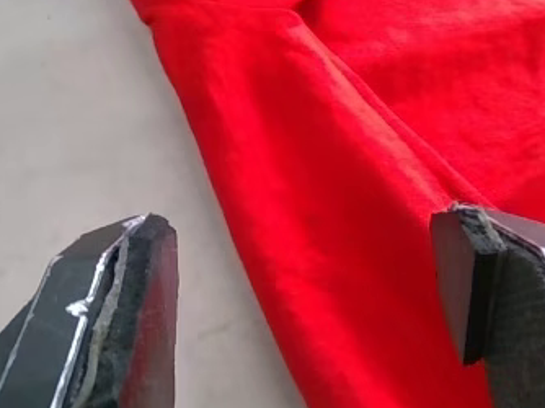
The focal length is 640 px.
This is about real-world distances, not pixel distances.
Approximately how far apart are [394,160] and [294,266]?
0.038m

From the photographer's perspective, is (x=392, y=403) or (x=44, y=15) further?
(x=44, y=15)

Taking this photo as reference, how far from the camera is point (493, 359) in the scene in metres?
0.087

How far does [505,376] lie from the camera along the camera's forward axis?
83mm

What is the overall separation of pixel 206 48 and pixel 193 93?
0.015 meters

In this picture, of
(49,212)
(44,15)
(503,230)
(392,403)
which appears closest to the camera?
(503,230)

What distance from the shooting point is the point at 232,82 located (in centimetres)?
18.8

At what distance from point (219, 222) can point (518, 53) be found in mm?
107

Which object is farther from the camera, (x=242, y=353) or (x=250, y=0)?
(x=250, y=0)

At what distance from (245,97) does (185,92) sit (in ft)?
0.065

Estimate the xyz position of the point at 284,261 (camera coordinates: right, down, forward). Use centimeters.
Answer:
(0.3, 1.4, 16.1)

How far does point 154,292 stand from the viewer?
0.076 m

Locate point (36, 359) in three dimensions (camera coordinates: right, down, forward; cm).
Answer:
(-2.3, 1.5, 6.2)

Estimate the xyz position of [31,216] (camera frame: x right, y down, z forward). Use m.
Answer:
(-0.067, 0.003, 0.177)

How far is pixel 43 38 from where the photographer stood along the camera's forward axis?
0.213 meters

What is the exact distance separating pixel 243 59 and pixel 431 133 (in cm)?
5.9

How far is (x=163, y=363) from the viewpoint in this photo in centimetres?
8.1

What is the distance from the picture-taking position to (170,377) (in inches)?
3.32

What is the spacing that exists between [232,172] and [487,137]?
72mm

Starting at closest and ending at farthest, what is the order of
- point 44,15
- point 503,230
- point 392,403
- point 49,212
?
point 503,230, point 392,403, point 49,212, point 44,15

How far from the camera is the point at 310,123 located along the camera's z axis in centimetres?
17.7

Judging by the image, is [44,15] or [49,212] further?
[44,15]

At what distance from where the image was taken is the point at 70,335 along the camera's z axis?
0.212ft
